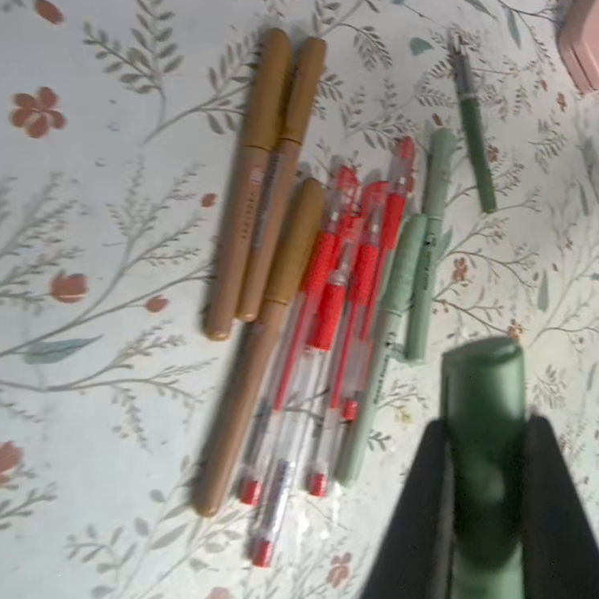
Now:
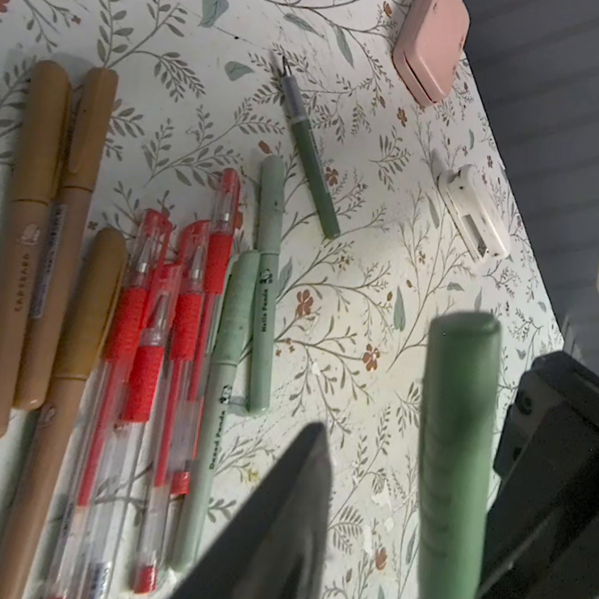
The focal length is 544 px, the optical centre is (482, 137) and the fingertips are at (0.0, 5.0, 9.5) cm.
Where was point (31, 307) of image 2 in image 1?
[253, 237]
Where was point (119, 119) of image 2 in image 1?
[324, 84]
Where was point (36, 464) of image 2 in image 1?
[247, 367]
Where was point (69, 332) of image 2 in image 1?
[278, 262]
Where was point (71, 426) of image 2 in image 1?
[274, 342]
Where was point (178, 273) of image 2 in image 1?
[361, 225]
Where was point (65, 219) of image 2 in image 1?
[280, 166]
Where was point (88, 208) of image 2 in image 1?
[297, 159]
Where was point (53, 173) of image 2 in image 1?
[275, 126]
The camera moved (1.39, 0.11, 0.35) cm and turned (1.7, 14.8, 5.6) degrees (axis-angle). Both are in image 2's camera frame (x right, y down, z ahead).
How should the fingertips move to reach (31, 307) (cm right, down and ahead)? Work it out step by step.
In image 1: (253, 237)
Lens distortion: small
Without the rotation = (253, 237) rotated by (-1.7, -14.8, -5.6) degrees = (75, 305)
Disparity in x = 75 − 31 = 44 px
Pixels from centre = 75 − 482 = -407 px
Depth = (focal length × move right − pixels from centre × move ahead) ÷ disparity = (544 × 1.39 − (-407) × 0.35) ÷ 44 = (756.16 − (-142.45)) ÷ 44 = 898.61 ÷ 44 = 20.4 cm
Right of the camera ≈ -16.9 cm
Down from the camera ≈ 6.0 cm
From the fingertips = (right, down, depth) − fingertips = (-16.9, 6.0, 20.4) − (0.0, 5.0, 9.5) = (-16.9, 1.0, 10.9) cm
Between the fingers? no
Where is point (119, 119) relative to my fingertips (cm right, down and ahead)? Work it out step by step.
In image 1: (324, 84)
Lens distortion: small
Without the rotation = (324, 84) rotated by (-1.7, -14.8, -5.6) degrees = (152, 120)
Disparity in x = 152 − 119 = 33 px
Pixels from centre = 152 − 482 = -330 px
Depth = (focal length × move right − pixels from centre × move ahead) ÷ disparity = (544 × 1.39 − (-330) × 0.35) ÷ 33 = (756.16 − (-115.5)) ÷ 33 = 871.66 ÷ 33 = 26.4 cm
Right of the camera = (x − centre x) × depth ÷ focal length = (119 − 482) × 26.4 ÷ 544 = -17.6 cm
Down from the camera = (y − centre y) × depth ÷ focal length = (119 − 137) × 26.4 ÷ 544 = -0.9 cm
From the fingertips = (right, down, depth) − fingertips = (-17.6, -0.9, 26.4) − (0.0, 5.0, 9.5) = (-17.6, -5.9, 16.9) cm
Between the fingers? no
